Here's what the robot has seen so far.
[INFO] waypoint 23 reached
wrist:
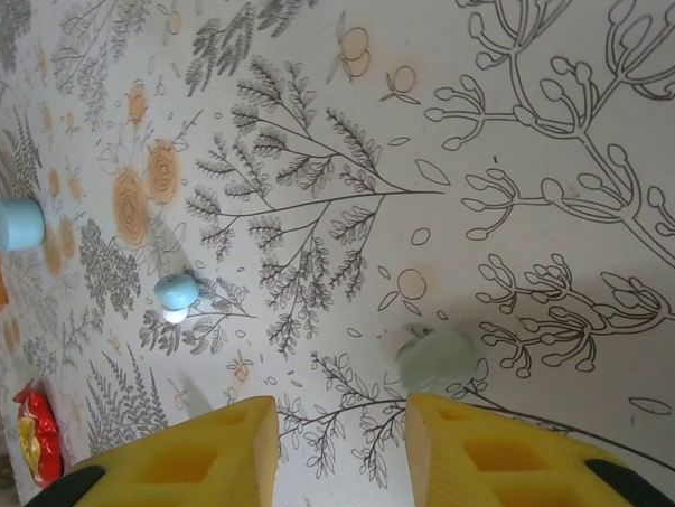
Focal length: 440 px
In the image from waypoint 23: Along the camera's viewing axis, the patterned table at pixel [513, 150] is 99 millimeters out.
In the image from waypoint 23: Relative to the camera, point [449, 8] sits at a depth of 104 millimeters.
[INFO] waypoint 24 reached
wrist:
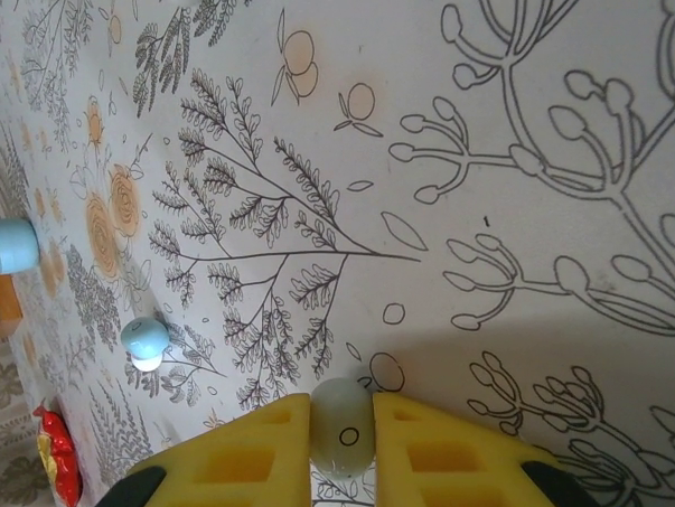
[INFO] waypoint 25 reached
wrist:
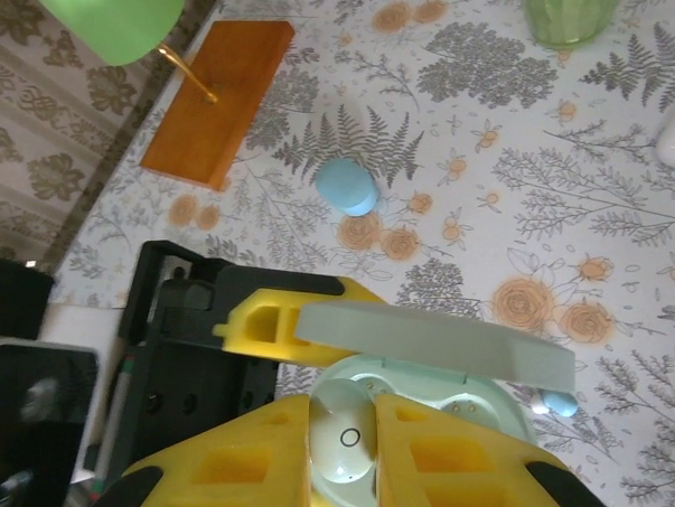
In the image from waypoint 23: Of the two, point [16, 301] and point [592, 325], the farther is point [16, 301].
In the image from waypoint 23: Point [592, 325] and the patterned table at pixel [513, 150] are 42 millimeters apart.
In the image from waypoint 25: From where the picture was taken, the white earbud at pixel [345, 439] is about 84 millimeters away.
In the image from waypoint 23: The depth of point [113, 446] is 299 millimeters.
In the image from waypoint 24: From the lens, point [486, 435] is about 71 millimeters away.
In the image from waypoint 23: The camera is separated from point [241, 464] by 64 millimeters.
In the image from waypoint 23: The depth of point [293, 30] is 137 millimeters.
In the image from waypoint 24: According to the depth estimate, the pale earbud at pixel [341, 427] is 86 millimeters from the camera.
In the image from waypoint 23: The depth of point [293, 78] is 140 millimeters.
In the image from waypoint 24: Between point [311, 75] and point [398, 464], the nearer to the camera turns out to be point [398, 464].
